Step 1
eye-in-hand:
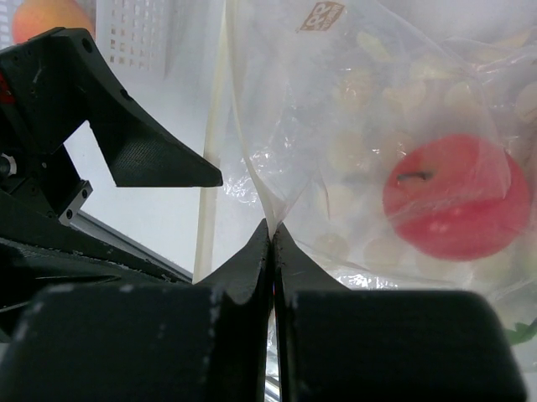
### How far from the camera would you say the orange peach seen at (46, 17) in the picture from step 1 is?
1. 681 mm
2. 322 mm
2

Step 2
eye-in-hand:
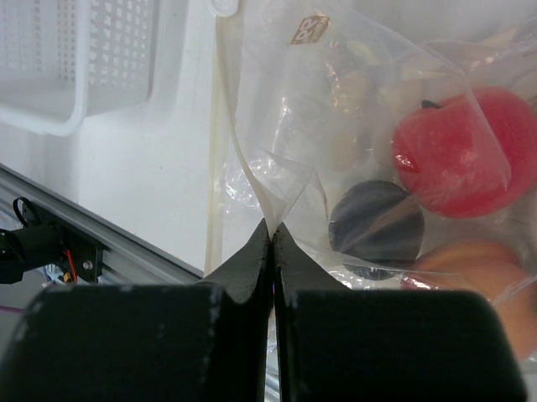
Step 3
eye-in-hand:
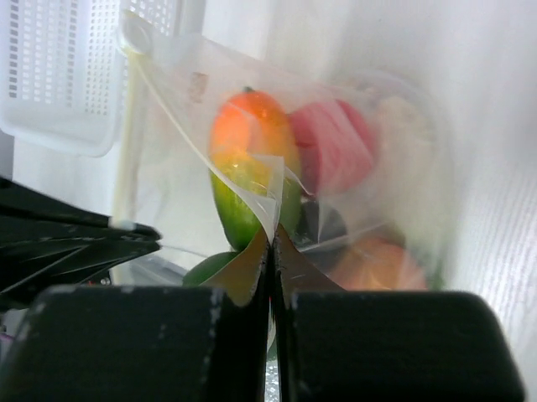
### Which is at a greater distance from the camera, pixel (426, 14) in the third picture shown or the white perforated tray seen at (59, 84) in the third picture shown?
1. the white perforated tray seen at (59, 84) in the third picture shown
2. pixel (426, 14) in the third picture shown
1

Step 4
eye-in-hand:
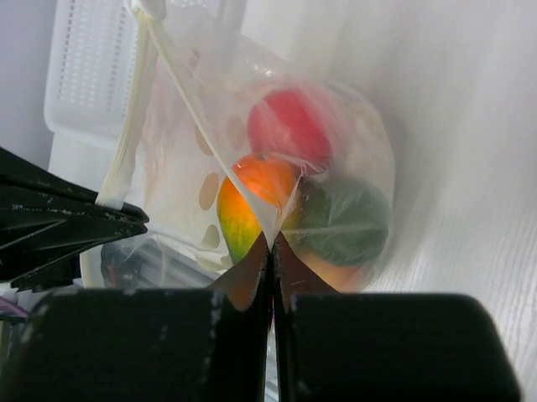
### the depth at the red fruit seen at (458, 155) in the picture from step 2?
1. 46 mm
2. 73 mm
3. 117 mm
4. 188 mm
4

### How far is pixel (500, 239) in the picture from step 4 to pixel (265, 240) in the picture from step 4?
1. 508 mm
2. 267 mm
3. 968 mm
2

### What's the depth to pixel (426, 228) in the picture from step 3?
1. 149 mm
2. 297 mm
2

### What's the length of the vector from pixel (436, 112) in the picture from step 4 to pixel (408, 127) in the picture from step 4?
29 mm

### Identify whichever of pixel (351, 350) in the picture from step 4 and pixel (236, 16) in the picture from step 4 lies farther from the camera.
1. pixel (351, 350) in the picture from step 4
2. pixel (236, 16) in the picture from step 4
2

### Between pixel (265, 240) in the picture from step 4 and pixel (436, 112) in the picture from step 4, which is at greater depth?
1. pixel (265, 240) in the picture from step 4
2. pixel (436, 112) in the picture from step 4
2

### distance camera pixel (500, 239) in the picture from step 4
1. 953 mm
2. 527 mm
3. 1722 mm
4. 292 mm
4

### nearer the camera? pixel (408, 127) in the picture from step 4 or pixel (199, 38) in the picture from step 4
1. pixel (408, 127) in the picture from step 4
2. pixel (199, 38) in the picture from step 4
1

